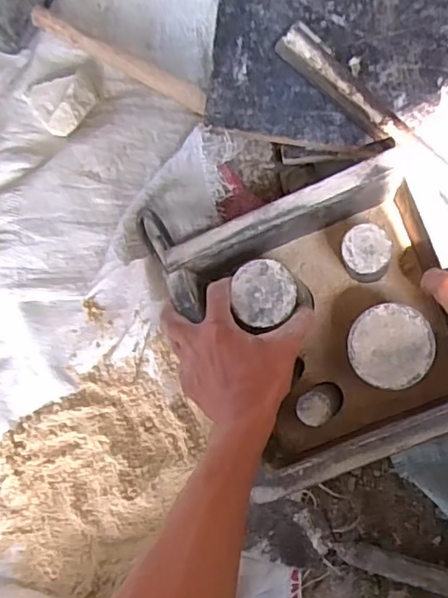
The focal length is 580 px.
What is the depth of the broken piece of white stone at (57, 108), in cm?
62.0
